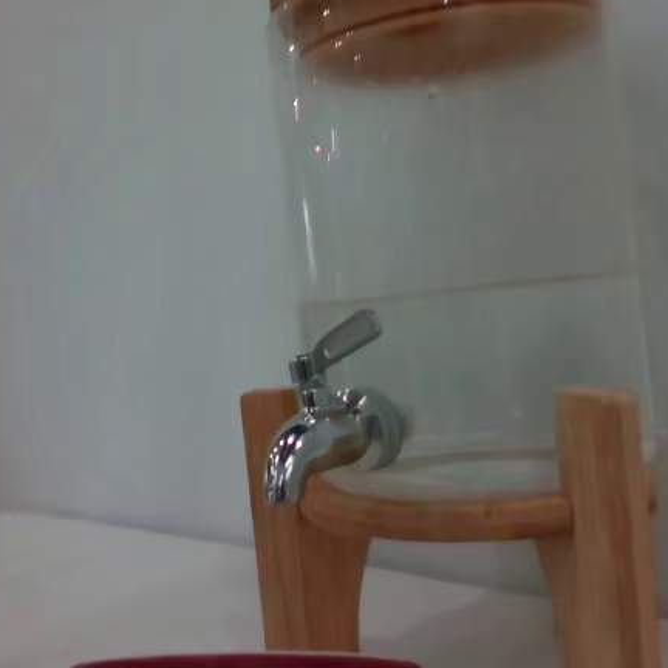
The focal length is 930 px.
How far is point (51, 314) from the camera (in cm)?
86.1
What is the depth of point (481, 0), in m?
0.36
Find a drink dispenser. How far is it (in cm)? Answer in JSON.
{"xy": [456, 166], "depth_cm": 36.1}
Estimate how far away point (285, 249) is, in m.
0.66
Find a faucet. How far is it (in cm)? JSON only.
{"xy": [351, 427], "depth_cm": 35.9}
